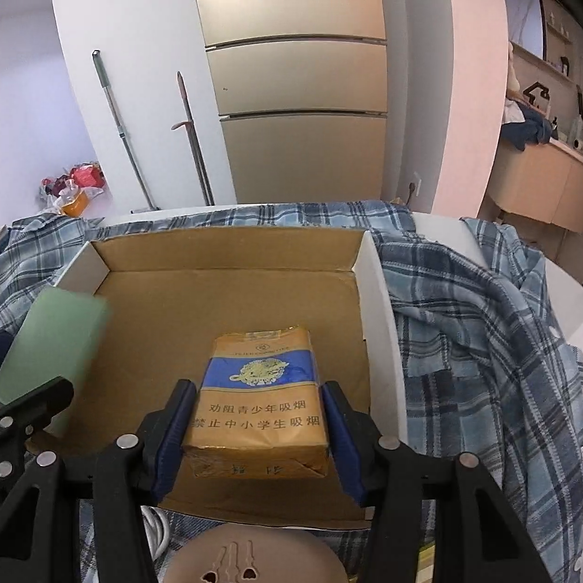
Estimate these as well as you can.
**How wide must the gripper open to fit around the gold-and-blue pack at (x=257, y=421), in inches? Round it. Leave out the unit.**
2

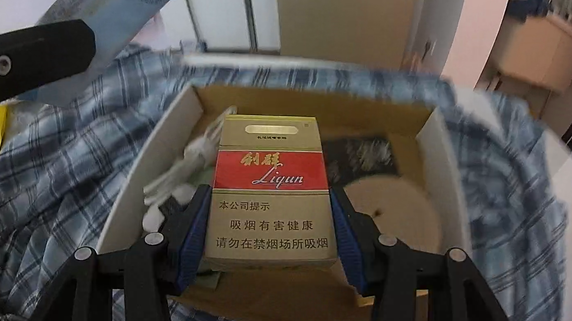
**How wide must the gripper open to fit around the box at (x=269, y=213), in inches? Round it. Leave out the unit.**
2

